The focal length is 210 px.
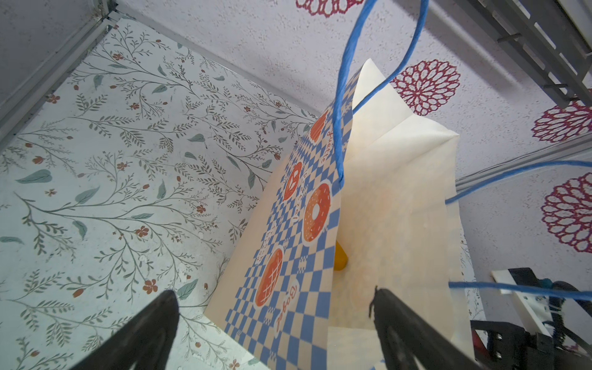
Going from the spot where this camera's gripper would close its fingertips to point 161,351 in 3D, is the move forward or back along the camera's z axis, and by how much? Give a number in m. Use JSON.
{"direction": "back", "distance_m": 0.020}

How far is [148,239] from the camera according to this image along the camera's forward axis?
12.46 inches

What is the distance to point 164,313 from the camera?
0.247ft

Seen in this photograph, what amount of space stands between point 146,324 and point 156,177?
331mm

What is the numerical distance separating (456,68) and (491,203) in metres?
0.516

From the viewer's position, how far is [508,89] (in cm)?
49.6

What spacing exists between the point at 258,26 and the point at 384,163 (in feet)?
1.291

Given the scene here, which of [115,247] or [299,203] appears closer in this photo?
[299,203]

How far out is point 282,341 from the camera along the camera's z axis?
124mm

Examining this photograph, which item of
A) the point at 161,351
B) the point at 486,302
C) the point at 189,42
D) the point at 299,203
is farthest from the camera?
the point at 486,302

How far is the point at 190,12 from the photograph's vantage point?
0.458 meters

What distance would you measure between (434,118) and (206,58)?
639mm

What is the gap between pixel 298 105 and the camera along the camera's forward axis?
0.570 m

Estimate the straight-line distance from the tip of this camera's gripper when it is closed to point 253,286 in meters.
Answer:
0.125

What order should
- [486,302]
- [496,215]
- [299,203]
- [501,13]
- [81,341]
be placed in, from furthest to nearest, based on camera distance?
1. [496,215]
2. [486,302]
3. [501,13]
4. [81,341]
5. [299,203]

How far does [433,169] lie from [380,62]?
34.0 cm

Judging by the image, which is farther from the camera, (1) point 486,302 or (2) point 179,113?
(1) point 486,302

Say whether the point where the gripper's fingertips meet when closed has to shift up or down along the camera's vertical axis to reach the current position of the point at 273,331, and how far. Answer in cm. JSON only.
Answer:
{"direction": "down", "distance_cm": 4.2}

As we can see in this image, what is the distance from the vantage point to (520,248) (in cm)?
62.6

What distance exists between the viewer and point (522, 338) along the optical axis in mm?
269

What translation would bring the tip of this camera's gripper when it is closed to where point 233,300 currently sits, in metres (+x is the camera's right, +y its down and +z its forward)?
(-0.050, 0.075, 0.144)

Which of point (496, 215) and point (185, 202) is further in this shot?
point (496, 215)

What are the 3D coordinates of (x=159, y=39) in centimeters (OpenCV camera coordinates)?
(-25.8, -29.5, 45.3)

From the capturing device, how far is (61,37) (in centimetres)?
39.4

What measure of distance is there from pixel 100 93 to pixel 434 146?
21.11 inches

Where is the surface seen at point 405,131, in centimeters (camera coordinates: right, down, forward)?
(16.8, -6.5, 27.4)

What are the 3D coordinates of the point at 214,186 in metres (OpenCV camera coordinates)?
(-0.120, 0.005, 0.389)
